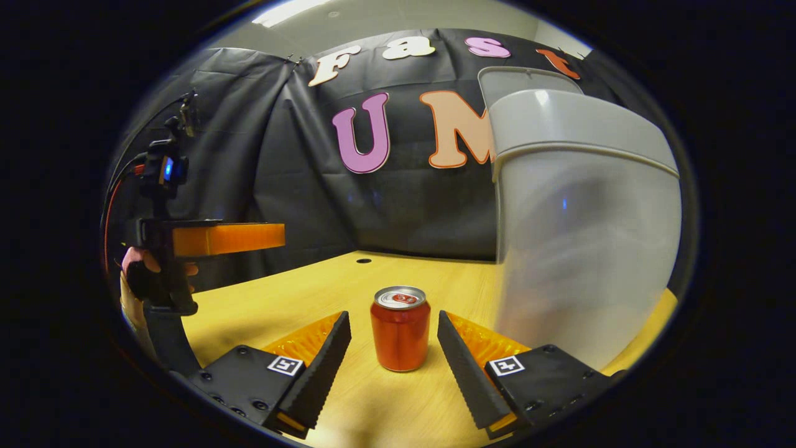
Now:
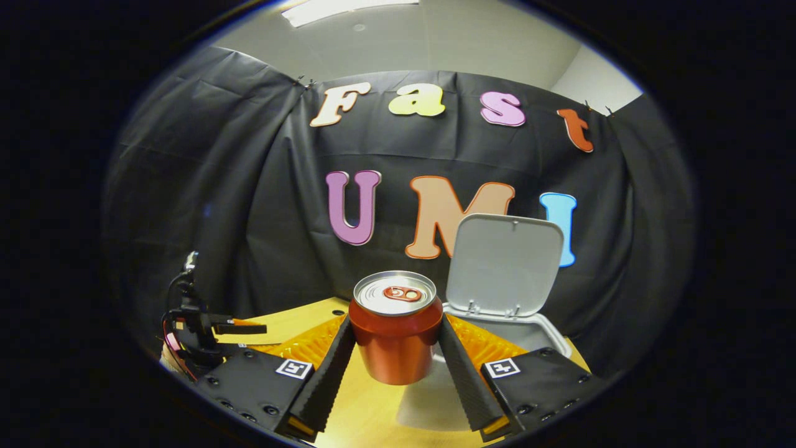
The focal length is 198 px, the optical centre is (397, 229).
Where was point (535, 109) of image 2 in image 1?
[516, 47]
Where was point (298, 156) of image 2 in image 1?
[301, 111]
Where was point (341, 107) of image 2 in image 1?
[336, 66]
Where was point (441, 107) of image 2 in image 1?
[432, 48]
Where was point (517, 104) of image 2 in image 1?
[499, 44]
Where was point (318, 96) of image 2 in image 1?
[311, 65]
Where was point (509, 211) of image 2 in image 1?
hidden
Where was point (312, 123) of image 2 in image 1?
[310, 84]
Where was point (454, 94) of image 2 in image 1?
[440, 41]
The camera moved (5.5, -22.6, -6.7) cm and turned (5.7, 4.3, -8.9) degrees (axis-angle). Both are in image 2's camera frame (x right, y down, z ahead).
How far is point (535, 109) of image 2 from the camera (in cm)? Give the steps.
Match in image 1: (516, 47)
Lens distortion: too large to triangulate
Estimated depth ≈ 54.3 cm
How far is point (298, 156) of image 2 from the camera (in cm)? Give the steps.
Match in image 1: (301, 111)
Lens distortion: too large to triangulate
Estimated depth ≈ 73.9 cm
